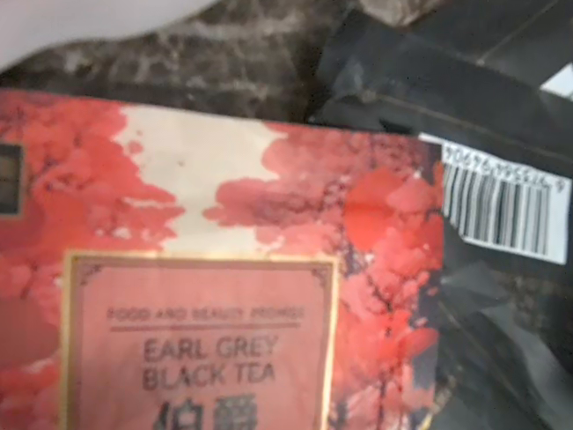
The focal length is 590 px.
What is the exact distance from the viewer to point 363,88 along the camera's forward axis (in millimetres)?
99

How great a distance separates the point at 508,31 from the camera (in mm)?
115

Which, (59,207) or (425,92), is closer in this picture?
(59,207)

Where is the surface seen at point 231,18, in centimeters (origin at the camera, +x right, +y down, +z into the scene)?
(-0.8, -2.9, 9.7)

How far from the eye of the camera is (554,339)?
111 millimetres

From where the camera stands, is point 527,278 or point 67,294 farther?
point 527,278

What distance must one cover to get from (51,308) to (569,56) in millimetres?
106

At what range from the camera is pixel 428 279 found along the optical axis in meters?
0.098

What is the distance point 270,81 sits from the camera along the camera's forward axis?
0.099 meters

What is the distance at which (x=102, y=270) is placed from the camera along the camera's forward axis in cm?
7.7

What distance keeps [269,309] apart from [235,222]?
1.3cm

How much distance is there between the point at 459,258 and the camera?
0.103 m

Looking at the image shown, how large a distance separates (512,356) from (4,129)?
8.9cm

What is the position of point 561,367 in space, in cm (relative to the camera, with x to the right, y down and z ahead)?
(5.4, 2.8, 11.1)

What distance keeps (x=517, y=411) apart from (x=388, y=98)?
5.9cm

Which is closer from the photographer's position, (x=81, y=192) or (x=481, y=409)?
(x=81, y=192)

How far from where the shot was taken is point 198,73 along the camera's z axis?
9.5cm

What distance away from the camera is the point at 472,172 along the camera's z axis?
0.345ft

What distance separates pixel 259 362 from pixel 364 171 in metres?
0.032

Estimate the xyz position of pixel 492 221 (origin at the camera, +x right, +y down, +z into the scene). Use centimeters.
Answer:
(3.8, 0.1, 10.6)
